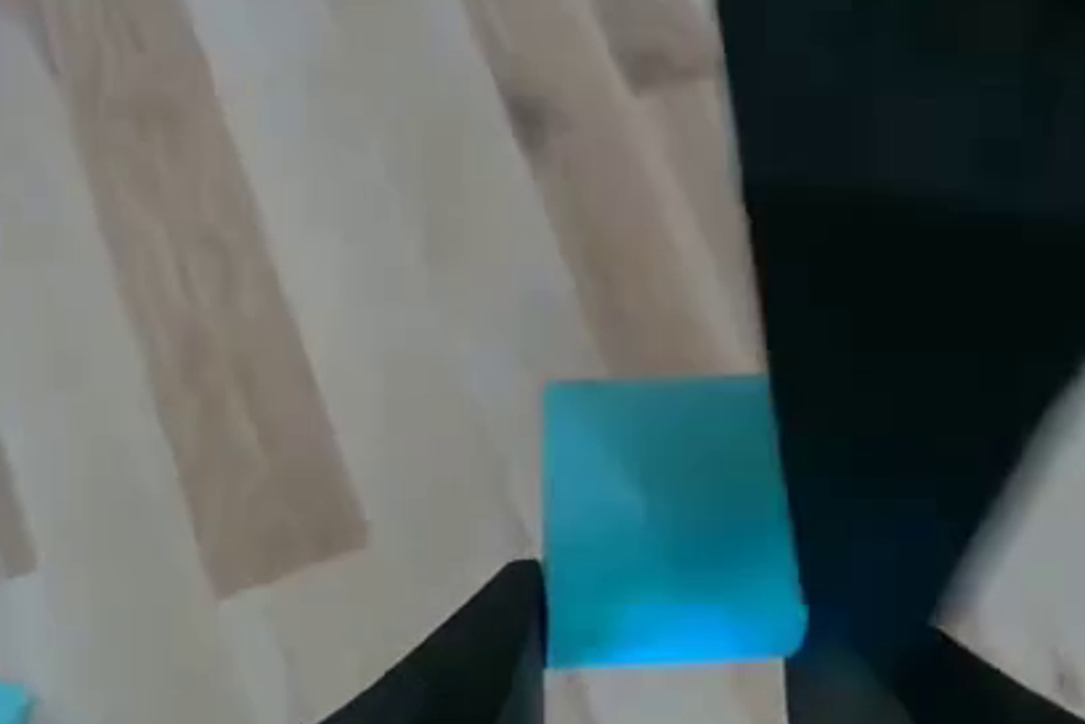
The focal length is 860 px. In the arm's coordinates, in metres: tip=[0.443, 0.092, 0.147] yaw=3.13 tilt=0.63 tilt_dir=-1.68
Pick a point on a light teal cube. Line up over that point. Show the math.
Light teal cube: at (669, 521)
Spot straight below the gripper: (648, 596)
Gap right in the picture ≈ 0.001 m
Gap up in the picture ≈ 0.007 m
Picture right, in the arm's axes = (cos(yaw), sin(yaw)) = (cos(3.13), sin(3.13)) = (-1.000, 0.012)
Picture up, in the arm's axes = (-sin(yaw), cos(yaw)) = (-0.012, -1.000)
Move = gap right × picture right + gap up × picture up = 0.001 × (-1.000, 0.012) + 0.007 × (-0.012, -1.000) = (-0.001, -0.007) m
Goal = tip + move = (0.443, 0.092) + (-0.001, -0.007) = (0.442, 0.085) m
Length of the move = √((-0.001)² + (-0.007)²) = 0.007 m
Lined up to begin with (within 0.02 m)? 0.007 < 0.02, so yes
